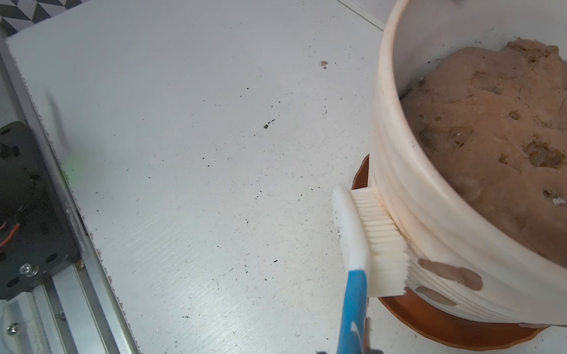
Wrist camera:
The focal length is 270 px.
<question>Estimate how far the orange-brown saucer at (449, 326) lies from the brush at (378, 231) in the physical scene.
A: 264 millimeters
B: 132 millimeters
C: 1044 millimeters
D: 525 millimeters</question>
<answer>B</answer>
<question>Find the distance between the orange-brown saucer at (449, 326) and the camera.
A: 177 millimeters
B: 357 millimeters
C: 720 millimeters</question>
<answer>A</answer>
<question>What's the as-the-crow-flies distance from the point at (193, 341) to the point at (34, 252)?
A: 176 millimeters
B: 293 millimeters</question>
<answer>A</answer>
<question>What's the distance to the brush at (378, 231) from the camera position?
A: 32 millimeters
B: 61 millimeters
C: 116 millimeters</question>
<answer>C</answer>
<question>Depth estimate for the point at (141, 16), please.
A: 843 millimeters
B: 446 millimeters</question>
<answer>B</answer>
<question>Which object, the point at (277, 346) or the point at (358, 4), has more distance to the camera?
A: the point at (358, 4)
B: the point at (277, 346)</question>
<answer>A</answer>
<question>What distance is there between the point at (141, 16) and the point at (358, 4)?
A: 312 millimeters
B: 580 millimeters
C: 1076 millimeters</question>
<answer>A</answer>
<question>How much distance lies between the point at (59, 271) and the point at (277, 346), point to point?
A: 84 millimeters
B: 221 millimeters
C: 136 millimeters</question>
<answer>B</answer>
